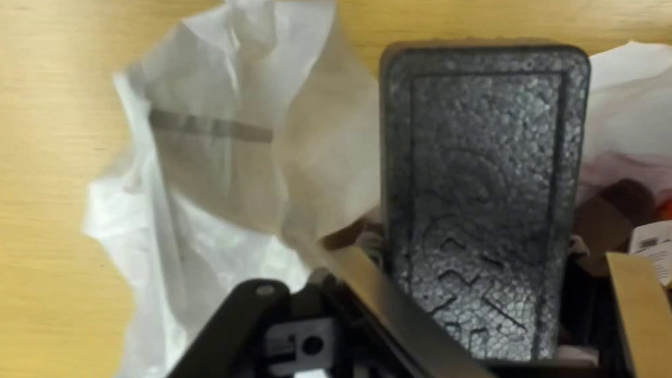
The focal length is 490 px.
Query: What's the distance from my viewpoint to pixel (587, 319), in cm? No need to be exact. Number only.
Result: 13
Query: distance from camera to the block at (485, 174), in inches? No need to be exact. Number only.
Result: 5
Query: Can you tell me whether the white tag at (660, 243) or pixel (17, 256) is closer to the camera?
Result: white tag at (660, 243)
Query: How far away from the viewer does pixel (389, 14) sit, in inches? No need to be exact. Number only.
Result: 11
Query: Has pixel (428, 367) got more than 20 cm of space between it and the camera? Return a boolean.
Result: false
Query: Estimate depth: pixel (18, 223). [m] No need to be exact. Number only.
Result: 0.36
